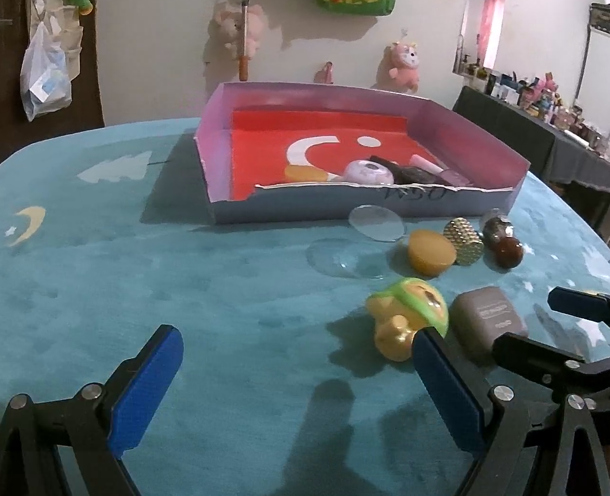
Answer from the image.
<question>Quick one: depth of the spot at (411, 375)?</question>
<answer>The spot at (411, 375) sits 0.138 metres from the camera.</answer>
<question>In this image, which is closer: the spot at (169, 107) or the spot at (458, 387)?</question>
<answer>Of the spot at (169, 107) and the spot at (458, 387), the camera is closer to the spot at (458, 387).</answer>
<question>How far away from the viewer does the spot at (354, 74) sit?</question>
<answer>The camera is separated from the spot at (354, 74) by 1.201 metres.</answer>
<question>Between the spot at (138, 41) and the spot at (405, 256), how far is it?</question>
<answer>distance from the spot at (405, 256) to the spot at (138, 41) is roughly 1.372 metres</answer>
<question>What distance is the spot at (138, 41) from the camera at?</question>
<answer>The spot at (138, 41) lies at roughly 0.895 metres from the camera.</answer>
